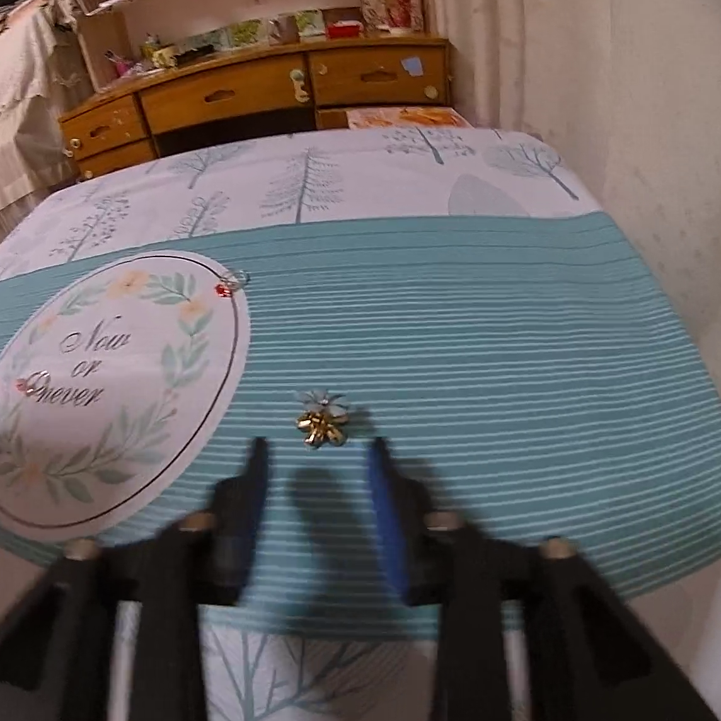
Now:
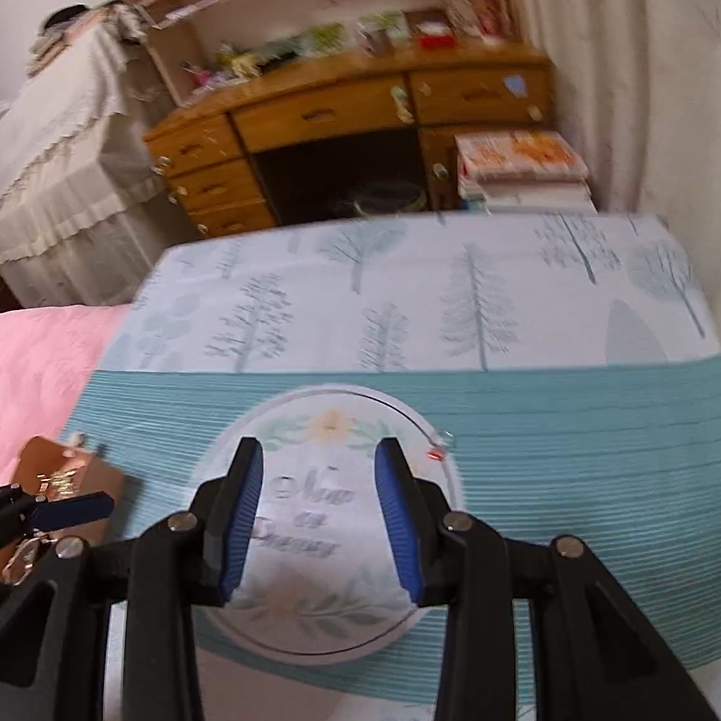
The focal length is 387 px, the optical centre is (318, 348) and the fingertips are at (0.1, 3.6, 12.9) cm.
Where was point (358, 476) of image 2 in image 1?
[141, 320]
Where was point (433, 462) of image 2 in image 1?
[220, 299]
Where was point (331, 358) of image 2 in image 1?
[149, 235]
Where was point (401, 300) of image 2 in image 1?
[230, 187]
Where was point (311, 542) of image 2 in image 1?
[79, 391]
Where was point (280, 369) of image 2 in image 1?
[103, 251]
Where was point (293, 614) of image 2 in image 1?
[44, 475]
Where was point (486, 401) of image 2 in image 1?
[293, 245]
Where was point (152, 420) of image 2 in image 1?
out of view
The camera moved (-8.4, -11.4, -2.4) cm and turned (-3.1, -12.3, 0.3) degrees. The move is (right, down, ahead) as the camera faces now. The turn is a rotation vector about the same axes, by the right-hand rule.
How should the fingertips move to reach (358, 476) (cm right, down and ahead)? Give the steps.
Match in image 1: (141, 320)
Lens distortion: small
Without the rotation = (141, 320) rotated by (3.1, 12.3, -0.3) degrees = (233, 302)
Parallax in y = 302 - 476 = -174 px
Pixels from centre = 302 - 348 = -46 px
Depth = (focal length * move down - pixels from centre * move ahead) / parallax = (387 * (-11.4) - (-46) * (-2.4)) / (-174) = (-4411.8 - 110.4) / (-174) = -4522.2 / (-174) = 26.0 cm
Right of the camera: about 2.8 cm
Down from the camera: about 9.0 cm
From the fingertips = (right, down, depth) - fingertips = (2.8, 9.0, 26.0) - (0.1, 3.6, 12.9) = (2.7, 5.4, 13.1) cm
Would closing now pinch that exact spot? no
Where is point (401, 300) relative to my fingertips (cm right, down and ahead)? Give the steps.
Match in image 1: (230, 187)
Lens distortion: too large to triangulate
Depth by eye: about 33.6 cm
Right of the camera: about 7.4 cm
Down from the camera: about -4.3 cm
From the fingertips = (right, down, depth) - fingertips = (7.4, -4.3, 33.6) - (0.1, 3.6, 12.9) = (7.3, -7.9, 20.7) cm
Would closing now pinch that exact spot? no
